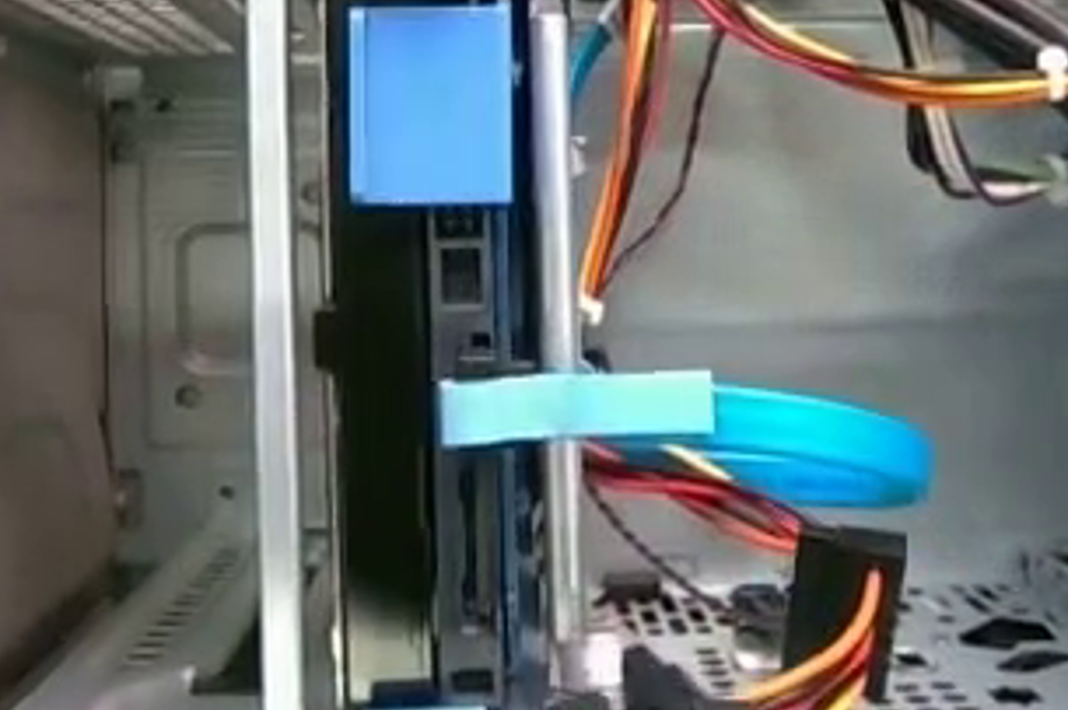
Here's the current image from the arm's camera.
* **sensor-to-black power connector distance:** 19.4 centimeters
